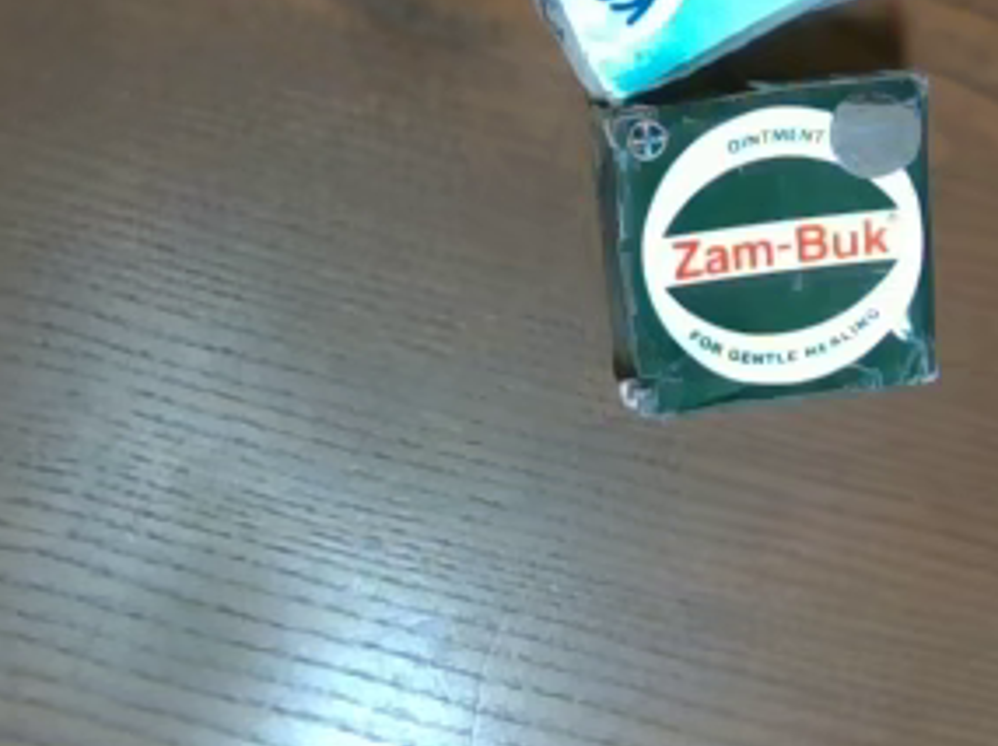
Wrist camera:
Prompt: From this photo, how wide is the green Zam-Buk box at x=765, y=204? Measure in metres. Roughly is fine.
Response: It's about 0.06 m across.

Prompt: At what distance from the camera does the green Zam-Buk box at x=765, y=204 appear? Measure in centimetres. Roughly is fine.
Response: Roughly 22 cm from the viewpoint.

